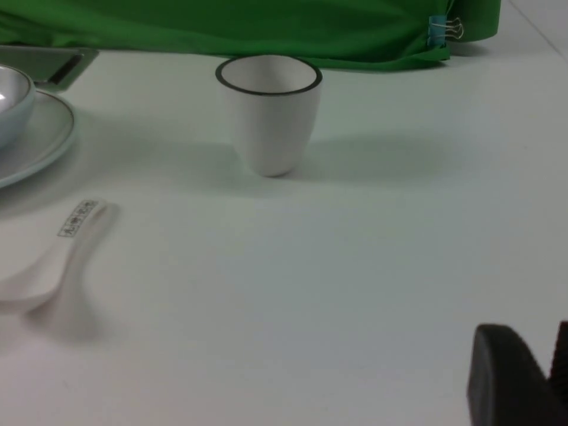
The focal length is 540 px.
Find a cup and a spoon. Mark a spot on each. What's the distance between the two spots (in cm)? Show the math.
Cup: at (270, 81), depth ≈ 41.9 cm
Spoon: at (15, 294), depth ≈ 30.2 cm
Gap in the image plane ≈ 19.7 cm
Depth gap = 41.9 - 30.2 = 11.7 cm
Distance = √(gap in the image plane² + depth gap²) = √(19.7² + 11.7²) = 22.9 cm
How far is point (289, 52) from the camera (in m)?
0.61
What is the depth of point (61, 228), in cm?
35.9
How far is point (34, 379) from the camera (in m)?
0.27
